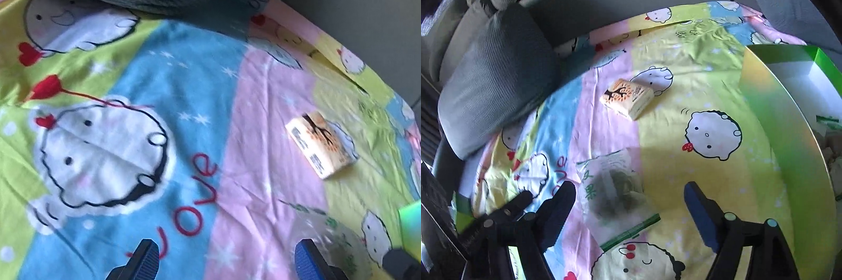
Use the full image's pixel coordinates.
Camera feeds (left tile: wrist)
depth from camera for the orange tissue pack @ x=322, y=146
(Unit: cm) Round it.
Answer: 25cm.
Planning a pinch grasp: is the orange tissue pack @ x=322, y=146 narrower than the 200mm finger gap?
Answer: Yep.
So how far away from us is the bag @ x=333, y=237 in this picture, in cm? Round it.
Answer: 22cm.
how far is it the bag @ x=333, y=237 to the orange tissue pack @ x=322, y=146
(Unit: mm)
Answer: 93mm.
